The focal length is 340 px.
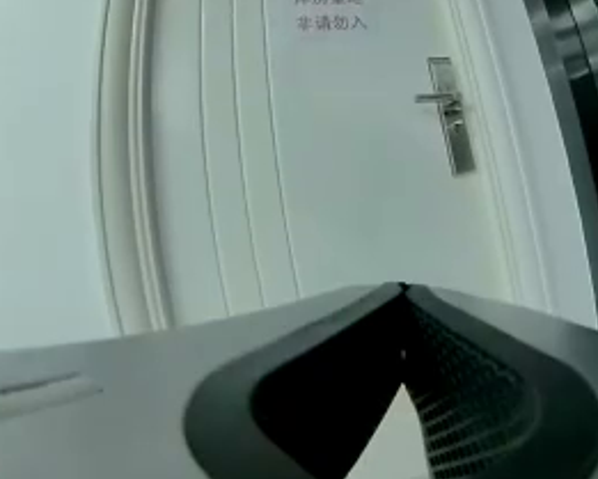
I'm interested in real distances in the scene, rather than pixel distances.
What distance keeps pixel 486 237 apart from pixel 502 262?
3.46 inches

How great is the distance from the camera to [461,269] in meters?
0.864

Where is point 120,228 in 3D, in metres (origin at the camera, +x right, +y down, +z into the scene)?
(-0.399, -0.008, 0.808)

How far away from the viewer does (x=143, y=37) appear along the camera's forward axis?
783 millimetres

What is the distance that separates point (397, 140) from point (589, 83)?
659 mm

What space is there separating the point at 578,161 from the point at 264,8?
102.1 centimetres

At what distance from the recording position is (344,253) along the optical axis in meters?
0.861

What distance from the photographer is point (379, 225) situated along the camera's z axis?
0.855 metres

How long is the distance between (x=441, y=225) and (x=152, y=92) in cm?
79.8

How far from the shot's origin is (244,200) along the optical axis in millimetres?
849

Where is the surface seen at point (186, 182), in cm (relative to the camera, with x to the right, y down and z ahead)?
(-26.6, -12.3, 84.5)

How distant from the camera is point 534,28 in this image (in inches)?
30.28

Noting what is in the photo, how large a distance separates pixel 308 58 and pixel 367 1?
254 millimetres

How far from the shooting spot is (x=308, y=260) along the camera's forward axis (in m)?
0.862

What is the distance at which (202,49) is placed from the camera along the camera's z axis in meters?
0.813

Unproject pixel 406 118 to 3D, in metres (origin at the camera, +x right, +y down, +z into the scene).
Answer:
(0.270, -0.307, 0.830)

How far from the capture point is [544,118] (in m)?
0.802

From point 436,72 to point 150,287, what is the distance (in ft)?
2.938
